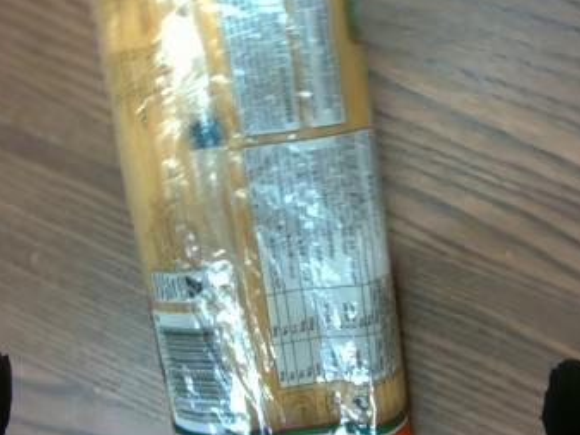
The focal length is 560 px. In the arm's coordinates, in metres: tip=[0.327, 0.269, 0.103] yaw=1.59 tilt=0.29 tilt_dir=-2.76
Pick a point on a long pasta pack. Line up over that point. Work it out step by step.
Long pasta pack: at (234, 62)
Going straight down, the gripper lands at: (308, 253)
Error right in the image ≈ -0.023 m
Error up in the image ≈ 0.058 m
Image right, in the arm's axes = (cos(yaw), sin(yaw)) = (cos(1.59), sin(1.59)) = (-0.019, 1.000)
Image up, in the arm's axes = (-sin(yaw), cos(yaw)) = (-1.000, -0.019)
Move = error right × image right + error up × image up = -0.023 × (-0.019, 1.000) + 0.058 × (-1.000, -0.019) = (-0.058, -0.024) m
Target = tip + move = (0.327, 0.269) + (-0.058, -0.024) = (0.269, 0.245) m
Length of the move = √((-0.058)² + (-0.024)²) = 0.063 m
Lined up before the move (within 0.02 m)? 0.063 ≥ 0.02, so no
